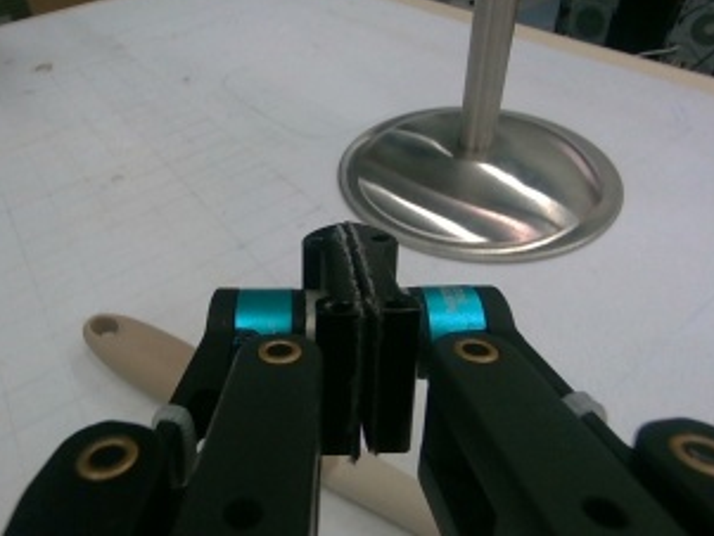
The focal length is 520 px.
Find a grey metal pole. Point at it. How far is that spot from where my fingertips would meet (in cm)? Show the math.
Where the fingertips would meet: at (332, 280), depth ≈ 11.2 cm
Grey metal pole: at (482, 91), depth ≈ 24.9 cm
Ahead = object depth − fingertip depth = 24.9 − 11.2 = 13.7 cm
Right of the fingertips ≈ 8.4 cm
Down from the fingertips ≈ -8.4 cm
Total distance = √(ahead² + right² + down²) = √(13.7² + 8.4² + (-8.4)²) = 18.1 cm
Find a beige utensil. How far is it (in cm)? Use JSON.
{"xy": [143, 352], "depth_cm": 19.3}
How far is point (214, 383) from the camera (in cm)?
7.2
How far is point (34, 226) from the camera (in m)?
0.288
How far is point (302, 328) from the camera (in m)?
0.079
